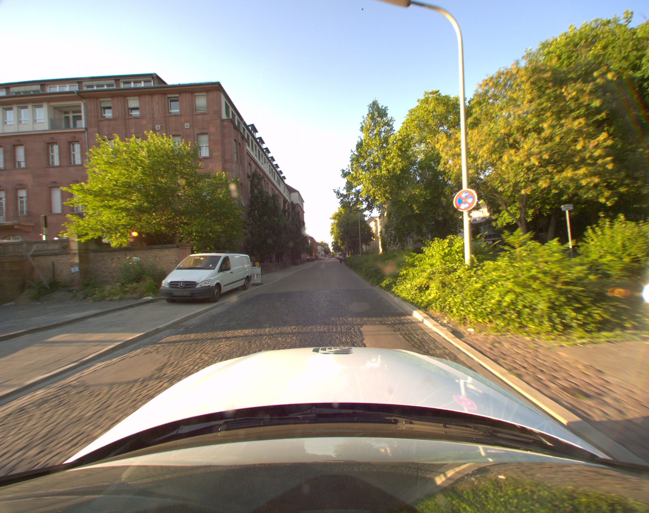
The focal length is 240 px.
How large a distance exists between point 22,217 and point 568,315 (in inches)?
1562

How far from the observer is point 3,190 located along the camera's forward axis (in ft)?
77.0

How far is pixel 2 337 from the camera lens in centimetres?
596

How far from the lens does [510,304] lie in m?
4.76

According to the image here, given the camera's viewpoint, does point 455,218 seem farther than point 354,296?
Yes

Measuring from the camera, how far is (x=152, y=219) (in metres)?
13.5

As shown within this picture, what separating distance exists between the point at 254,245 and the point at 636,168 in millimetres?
25772

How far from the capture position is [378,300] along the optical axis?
8.86 meters

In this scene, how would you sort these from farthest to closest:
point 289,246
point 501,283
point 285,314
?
point 289,246 → point 285,314 → point 501,283

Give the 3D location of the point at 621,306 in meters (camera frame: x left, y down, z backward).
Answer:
(-5.11, 0.88, -4.25)

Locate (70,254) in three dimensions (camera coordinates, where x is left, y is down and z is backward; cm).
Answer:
(1227, -3, -1151)

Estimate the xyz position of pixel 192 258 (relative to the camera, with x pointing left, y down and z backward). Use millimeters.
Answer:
(5753, 140, -10258)

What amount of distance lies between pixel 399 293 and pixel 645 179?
11452mm

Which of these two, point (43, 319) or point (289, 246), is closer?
point (43, 319)

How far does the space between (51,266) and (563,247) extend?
757 inches

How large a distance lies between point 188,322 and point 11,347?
322 cm

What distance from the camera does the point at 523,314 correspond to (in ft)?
14.8

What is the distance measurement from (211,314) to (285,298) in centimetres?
303

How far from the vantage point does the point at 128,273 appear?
35.0 ft

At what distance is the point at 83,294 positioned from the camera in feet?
35.9

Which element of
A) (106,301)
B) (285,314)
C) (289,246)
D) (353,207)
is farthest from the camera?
(289,246)

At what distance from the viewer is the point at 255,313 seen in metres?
7.62

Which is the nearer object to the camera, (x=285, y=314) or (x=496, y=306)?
(x=496, y=306)
